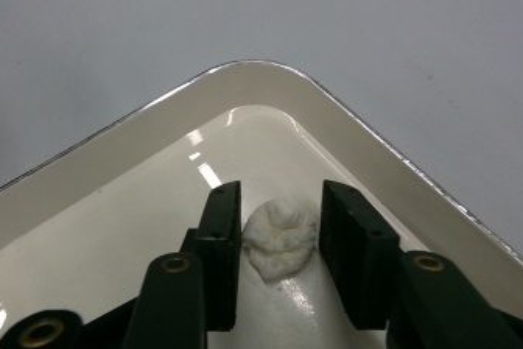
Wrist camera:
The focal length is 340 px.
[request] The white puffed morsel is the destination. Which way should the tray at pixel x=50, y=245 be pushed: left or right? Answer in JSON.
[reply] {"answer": "right"}
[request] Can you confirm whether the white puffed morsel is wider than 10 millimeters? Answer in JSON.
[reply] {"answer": true}
